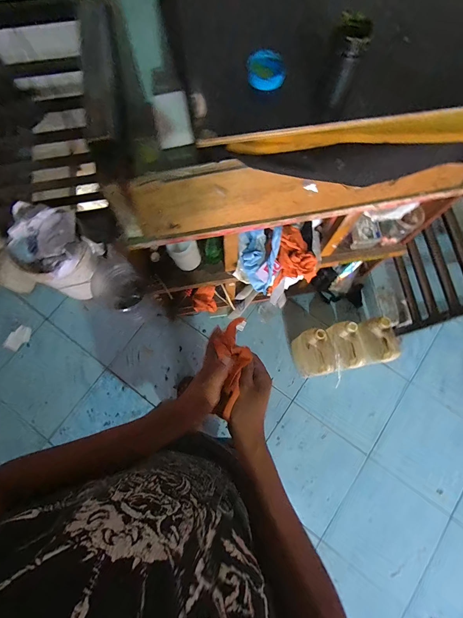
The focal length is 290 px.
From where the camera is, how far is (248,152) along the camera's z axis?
51.4 cm

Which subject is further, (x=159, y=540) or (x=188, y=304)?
(x=188, y=304)

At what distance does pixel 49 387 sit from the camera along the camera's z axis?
1356 millimetres

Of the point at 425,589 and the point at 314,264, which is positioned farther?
the point at 425,589

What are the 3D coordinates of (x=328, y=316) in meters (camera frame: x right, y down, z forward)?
(0.477, 0.037, 1.460)

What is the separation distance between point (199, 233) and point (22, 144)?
1.053 m

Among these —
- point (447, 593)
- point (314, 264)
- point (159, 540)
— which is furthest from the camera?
point (447, 593)

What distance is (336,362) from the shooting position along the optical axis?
116.6 cm

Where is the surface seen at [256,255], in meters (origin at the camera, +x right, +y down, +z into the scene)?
(0.088, -0.189, 1.051)

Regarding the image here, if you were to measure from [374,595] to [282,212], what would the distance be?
151.3 cm

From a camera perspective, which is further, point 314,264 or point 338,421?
point 338,421

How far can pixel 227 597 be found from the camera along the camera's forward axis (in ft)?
0.753

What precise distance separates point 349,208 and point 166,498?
28.74 inches

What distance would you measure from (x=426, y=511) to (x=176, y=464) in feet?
4.596

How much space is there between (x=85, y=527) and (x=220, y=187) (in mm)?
573

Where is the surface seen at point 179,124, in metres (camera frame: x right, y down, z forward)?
(-0.088, -0.313, 0.505)

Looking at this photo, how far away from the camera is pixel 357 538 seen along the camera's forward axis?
121.3 cm

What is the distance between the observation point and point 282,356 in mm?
1393

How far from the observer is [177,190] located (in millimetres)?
597

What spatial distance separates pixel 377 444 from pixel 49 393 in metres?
1.512

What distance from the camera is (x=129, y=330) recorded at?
1.374 m

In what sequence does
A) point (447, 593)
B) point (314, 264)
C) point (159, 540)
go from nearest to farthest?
1. point (159, 540)
2. point (314, 264)
3. point (447, 593)

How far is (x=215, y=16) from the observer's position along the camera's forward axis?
531mm
